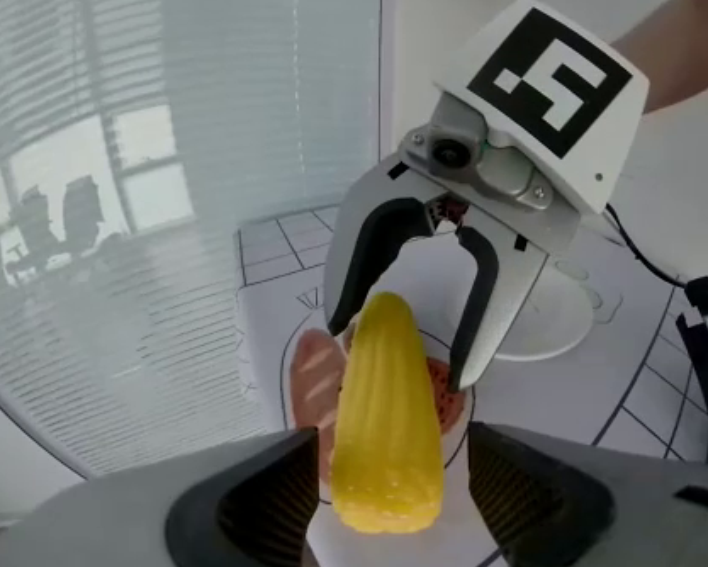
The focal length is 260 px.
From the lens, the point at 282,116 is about 413 mm away.
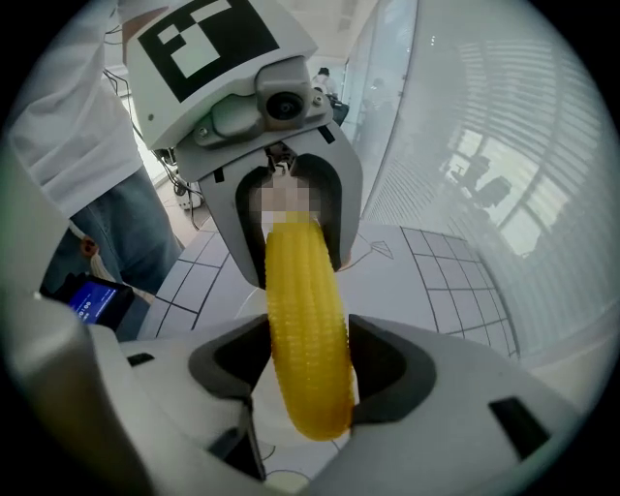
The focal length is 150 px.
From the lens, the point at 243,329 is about 66 mm away.
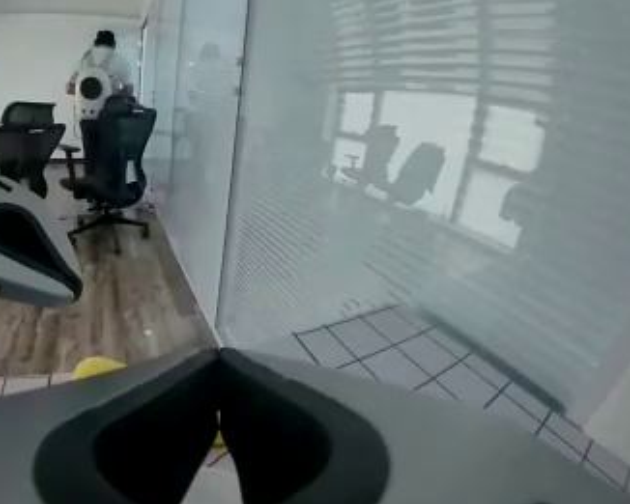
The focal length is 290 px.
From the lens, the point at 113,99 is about 1404 mm away.
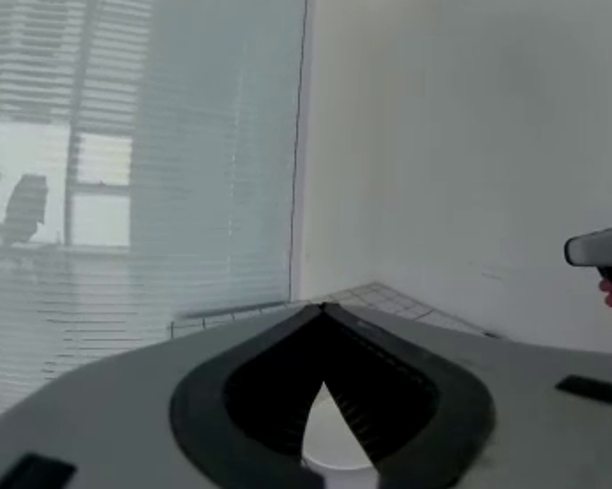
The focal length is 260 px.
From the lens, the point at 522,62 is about 376 mm away.
